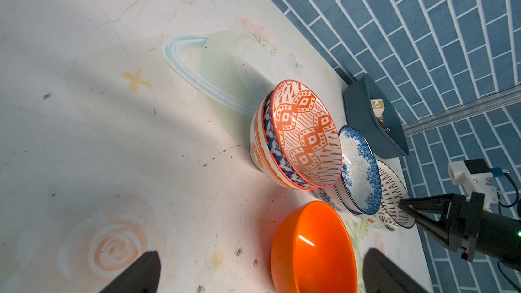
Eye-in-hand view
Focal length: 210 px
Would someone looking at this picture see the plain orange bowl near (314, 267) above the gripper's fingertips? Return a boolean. False.
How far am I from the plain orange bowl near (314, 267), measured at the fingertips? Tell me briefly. approx 19.9 cm
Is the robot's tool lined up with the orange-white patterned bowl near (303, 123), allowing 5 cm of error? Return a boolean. false
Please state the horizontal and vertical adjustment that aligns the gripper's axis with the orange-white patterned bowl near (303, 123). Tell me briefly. It's 5.7 cm right and 2.9 cm down.
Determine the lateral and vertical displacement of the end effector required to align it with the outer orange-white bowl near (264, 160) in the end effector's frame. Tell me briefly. Move the gripper 0.3 cm right and 3.1 cm down.
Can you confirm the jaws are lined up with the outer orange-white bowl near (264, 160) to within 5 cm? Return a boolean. true
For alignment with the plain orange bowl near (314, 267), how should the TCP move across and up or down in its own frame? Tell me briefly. Move 6.5 cm right and 16.2 cm down.
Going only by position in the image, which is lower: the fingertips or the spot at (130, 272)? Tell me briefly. The spot at (130, 272) is lower in the image.
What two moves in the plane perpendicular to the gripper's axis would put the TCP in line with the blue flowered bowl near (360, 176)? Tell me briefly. Go 15.3 cm right and 11.3 cm down.
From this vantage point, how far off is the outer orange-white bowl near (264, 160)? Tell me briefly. Looks like 21.2 cm.
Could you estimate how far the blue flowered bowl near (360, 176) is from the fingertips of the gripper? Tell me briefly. Roughly 27.4 cm.
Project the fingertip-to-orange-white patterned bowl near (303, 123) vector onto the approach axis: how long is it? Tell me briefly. Roughly 19.5 cm.
